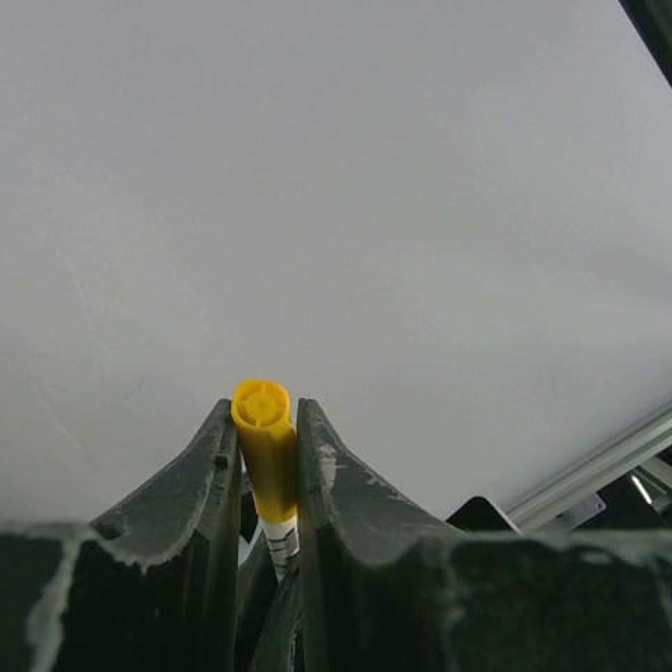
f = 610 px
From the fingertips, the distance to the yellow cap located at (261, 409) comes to 3 centimeters.
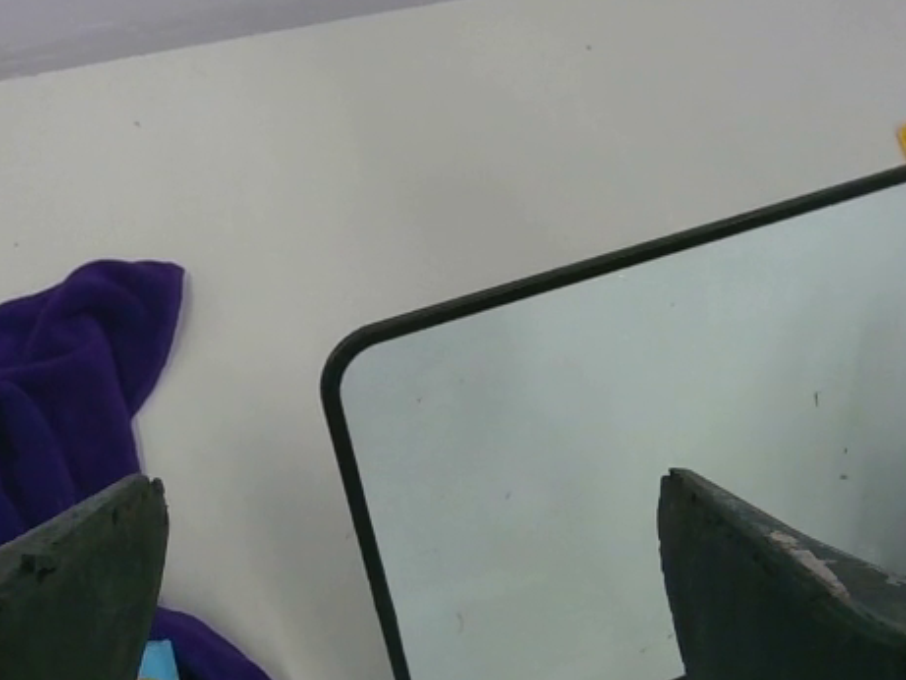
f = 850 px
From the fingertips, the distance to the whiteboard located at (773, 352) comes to 22 centimeters.
